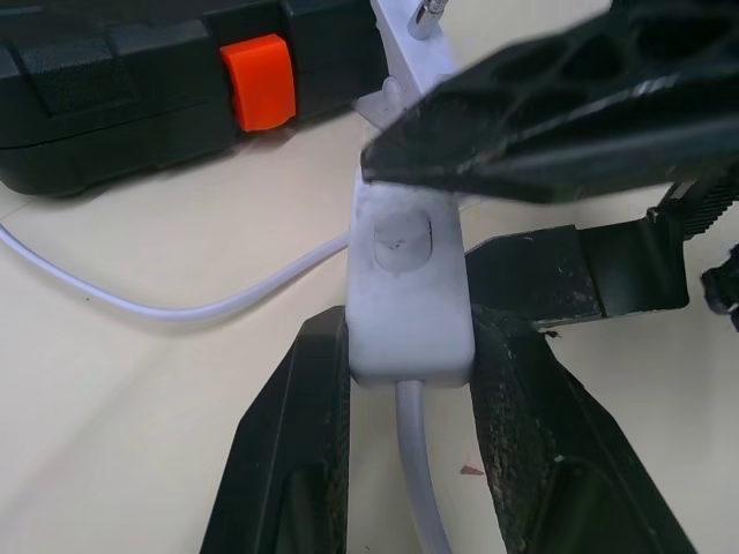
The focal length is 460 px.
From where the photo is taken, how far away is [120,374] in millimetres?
155

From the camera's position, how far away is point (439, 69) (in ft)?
0.735

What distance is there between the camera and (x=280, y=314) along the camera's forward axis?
0.173m

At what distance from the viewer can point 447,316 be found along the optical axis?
0.084m

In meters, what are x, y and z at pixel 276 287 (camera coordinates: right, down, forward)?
(-0.037, 0.004, 0.181)

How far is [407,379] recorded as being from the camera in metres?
0.082

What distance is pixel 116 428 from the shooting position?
0.474 feet

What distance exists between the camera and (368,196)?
9.9cm

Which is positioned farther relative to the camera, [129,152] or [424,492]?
[129,152]

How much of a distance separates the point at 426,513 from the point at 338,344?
34mm

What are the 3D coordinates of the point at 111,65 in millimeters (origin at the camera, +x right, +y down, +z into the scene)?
(-95, -79, 166)

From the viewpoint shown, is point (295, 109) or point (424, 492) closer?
point (424, 492)

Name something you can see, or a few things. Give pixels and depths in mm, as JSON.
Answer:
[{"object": "switch", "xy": [404, 290], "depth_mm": 86}]

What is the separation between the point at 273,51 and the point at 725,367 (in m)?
0.222

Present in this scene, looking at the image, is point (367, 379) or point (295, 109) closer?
point (367, 379)

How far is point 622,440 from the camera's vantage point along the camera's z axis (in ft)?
0.201

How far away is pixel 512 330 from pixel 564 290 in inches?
2.57

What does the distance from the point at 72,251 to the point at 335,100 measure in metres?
0.141
